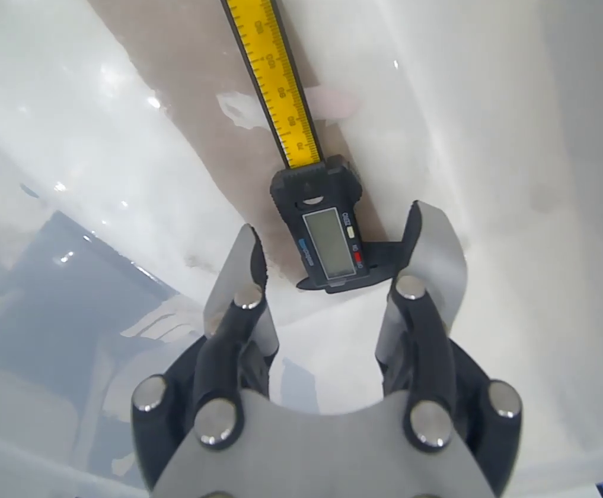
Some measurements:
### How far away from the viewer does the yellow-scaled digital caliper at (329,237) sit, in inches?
4.8in

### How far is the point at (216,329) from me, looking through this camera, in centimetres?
8.4cm

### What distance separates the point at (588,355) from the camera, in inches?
8.2in

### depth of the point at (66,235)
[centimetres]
15.7cm

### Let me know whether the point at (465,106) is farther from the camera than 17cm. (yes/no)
No

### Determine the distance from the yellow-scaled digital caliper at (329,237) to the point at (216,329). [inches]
2.4in

